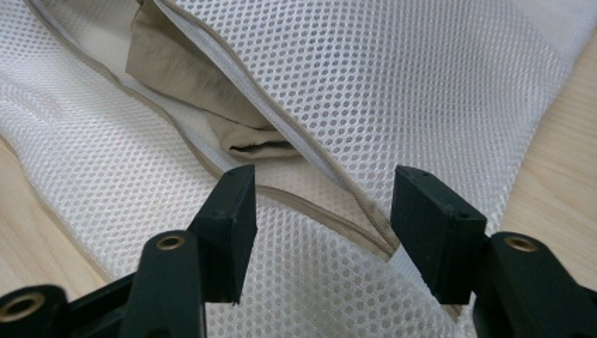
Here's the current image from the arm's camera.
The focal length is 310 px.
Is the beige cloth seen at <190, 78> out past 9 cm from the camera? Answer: Yes.
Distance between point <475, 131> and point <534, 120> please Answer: 5.5 cm.
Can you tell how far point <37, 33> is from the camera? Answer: 22.5 cm.
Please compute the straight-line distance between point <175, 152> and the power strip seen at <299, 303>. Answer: I don't see the power strip anywhere in the frame.
